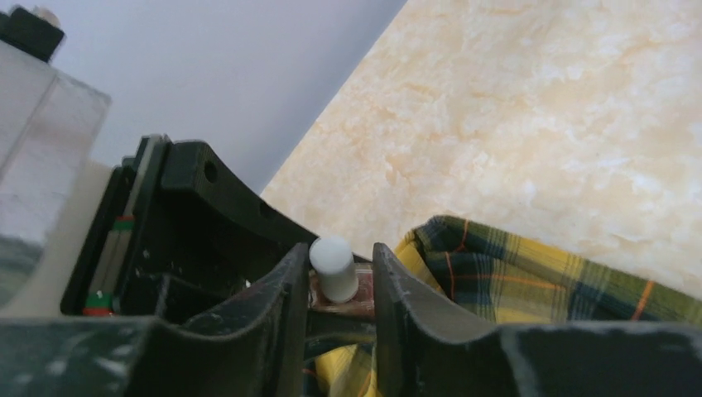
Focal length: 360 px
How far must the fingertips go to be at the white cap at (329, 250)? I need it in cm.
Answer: 2.0 cm
